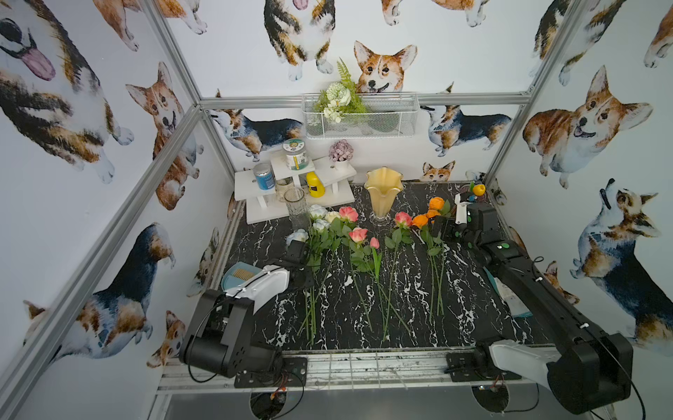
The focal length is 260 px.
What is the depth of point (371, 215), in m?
1.11
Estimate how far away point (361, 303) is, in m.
0.88
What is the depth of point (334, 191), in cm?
118.2
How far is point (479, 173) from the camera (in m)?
1.25
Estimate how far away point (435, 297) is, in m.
0.89
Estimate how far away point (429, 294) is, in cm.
90.3
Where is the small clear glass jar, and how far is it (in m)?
(283, 184), 1.115 m
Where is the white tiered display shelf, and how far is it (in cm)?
(320, 183), 105.5 cm
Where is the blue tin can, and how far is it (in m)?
(264, 174), 0.947 m
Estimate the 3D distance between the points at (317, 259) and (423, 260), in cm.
40.0
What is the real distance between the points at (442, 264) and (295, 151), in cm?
67.2
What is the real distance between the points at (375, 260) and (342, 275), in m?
0.13
